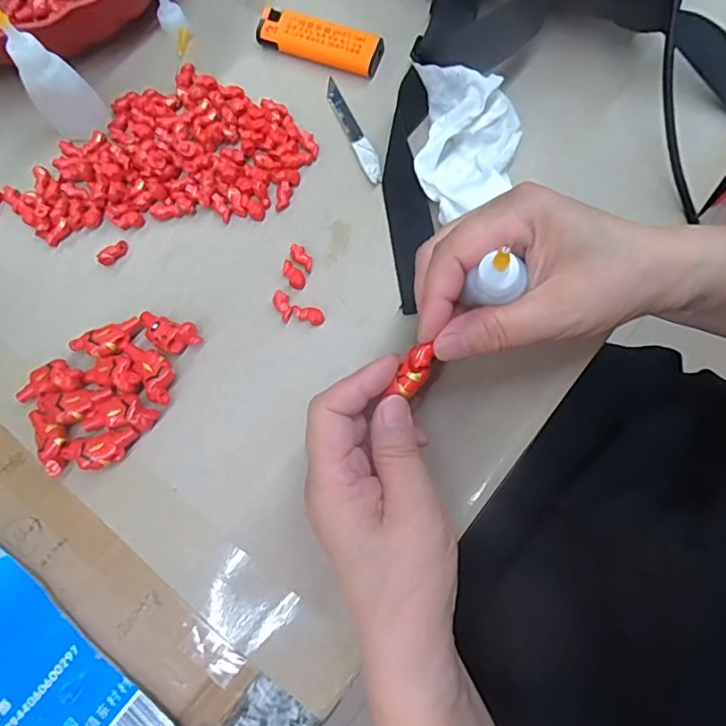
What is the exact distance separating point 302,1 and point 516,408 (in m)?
0.30

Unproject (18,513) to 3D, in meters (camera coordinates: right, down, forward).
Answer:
(-0.183, 0.080, 0.282)

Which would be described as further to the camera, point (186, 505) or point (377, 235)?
point (377, 235)

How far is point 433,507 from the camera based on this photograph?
21.6 centimetres

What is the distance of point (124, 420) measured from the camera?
0.28 meters

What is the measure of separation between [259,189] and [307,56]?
10.1cm

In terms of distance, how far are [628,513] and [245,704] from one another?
0.692 feet

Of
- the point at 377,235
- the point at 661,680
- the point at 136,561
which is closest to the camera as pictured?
the point at 661,680

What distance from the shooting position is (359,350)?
0.970 feet

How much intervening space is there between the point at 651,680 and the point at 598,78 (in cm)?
32.5

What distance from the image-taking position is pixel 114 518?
0.28 metres

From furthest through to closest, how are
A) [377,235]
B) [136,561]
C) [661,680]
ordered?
[377,235] > [136,561] > [661,680]

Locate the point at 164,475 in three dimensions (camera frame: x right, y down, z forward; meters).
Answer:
(-0.105, 0.060, 0.282)

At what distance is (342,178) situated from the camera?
32.2cm

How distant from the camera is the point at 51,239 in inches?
12.51

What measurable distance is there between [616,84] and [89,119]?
324 mm

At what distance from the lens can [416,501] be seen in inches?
8.51

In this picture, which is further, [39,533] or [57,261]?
[57,261]

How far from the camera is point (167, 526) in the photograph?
276 mm

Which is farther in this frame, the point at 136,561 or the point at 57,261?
the point at 57,261

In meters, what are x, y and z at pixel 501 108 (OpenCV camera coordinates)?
(0.079, -0.145, 0.303)

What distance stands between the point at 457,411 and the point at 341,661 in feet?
0.45

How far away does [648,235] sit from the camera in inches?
9.06
